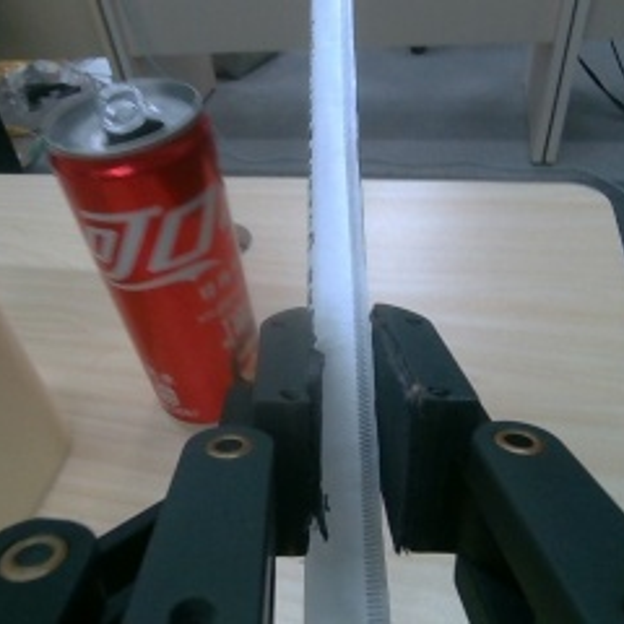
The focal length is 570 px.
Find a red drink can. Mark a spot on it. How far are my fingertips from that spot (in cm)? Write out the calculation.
Where the fingertips would meet: at (332, 344), depth: about 11.2 cm
Red drink can: at (154, 248), depth: about 19.6 cm
Ahead = object depth - fingertip depth = 19.6 - 11.2 = 8.4 cm
Right of the fingertips: about -5.5 cm
Down from the fingertips: about -2.9 cm
Total distance = sqrt(ahead^2 + right^2 + down^2) = sqrt(8.4^2 + (-5.5)^2 + (-2.9)^2) = 10.5 cm
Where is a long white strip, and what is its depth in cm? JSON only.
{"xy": [339, 310], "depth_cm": 10.0}
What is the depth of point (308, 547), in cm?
7.9
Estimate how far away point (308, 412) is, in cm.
7.5
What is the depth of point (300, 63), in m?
2.241
